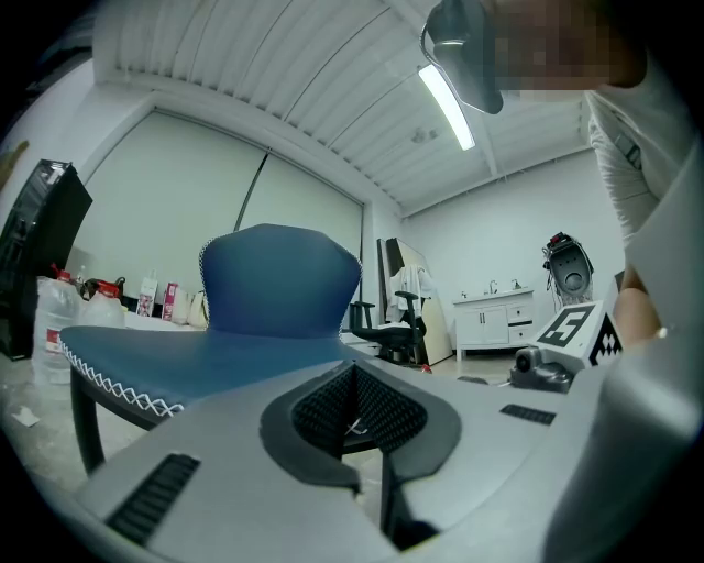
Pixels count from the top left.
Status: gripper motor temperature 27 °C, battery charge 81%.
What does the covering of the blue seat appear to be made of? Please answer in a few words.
Leather or imitation leather
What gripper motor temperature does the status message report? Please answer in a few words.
27 °C
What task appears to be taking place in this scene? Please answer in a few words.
Handling a gripper near a chair
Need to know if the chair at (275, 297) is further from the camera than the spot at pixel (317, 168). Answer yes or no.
No
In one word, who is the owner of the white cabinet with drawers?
Unknown
